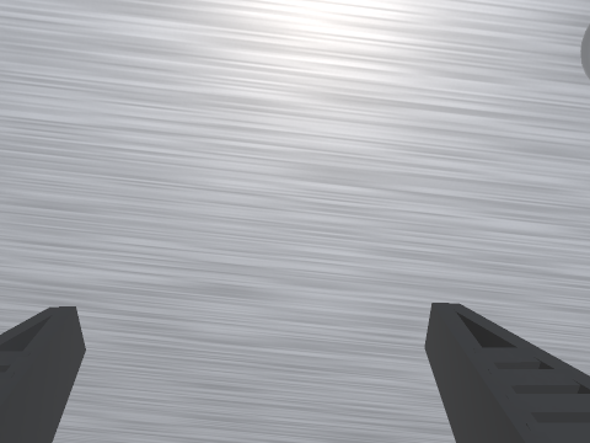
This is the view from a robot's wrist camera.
Operator: lateral/vertical alignment correction for the surface at (118,409)
Robot: left by 2.4in, down by 4.6in
Operator: How far do the arm's fingertips sit from the surface at (11,197)?
Robot: 4.9in
Operator: What about the surface at (548,167), within 9.8in of the jaw tips?
Robot: yes
